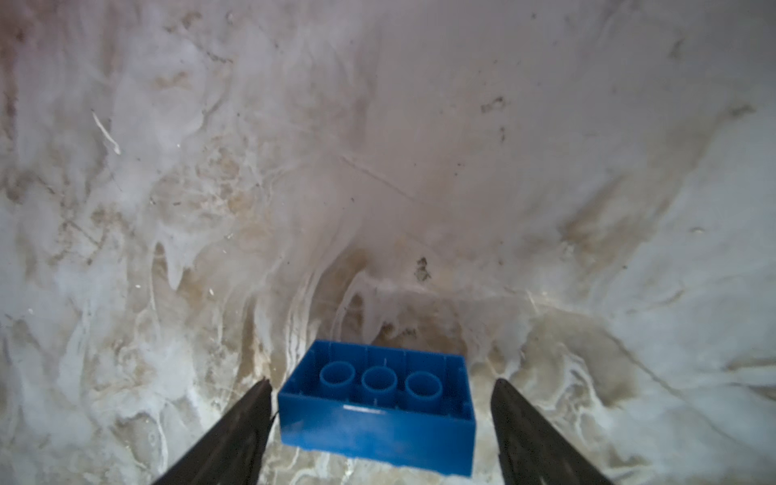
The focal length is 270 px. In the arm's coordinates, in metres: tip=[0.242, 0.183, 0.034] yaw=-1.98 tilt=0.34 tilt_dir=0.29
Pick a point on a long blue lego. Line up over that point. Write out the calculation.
Long blue lego: pixel (378, 413)
Going straight down, the gripper lands at: (379, 395)
Error right in the image ≈ 0.002 m
Error up in the image ≈ 0.002 m
Image right, in the arm's axes = (cos(yaw), sin(yaw)) = (cos(-1.98), sin(-1.98)) = (-0.398, -0.917)
Image up, in the arm's axes = (-sin(yaw), cos(yaw)) = (0.917, -0.398)
Move = error right × image right + error up × image up = 0.002 × (-0.398, -0.917) + 0.002 × (0.917, -0.398) = (0.001, -0.003) m
Goal = tip + move = (0.242, 0.183) + (0.001, -0.003) = (0.243, 0.180) m
Distance to move = √(0.001² + (-0.003)²) = 0.003 m
Lined up already (within 0.02 m)? 0.003 < 0.02, so yes
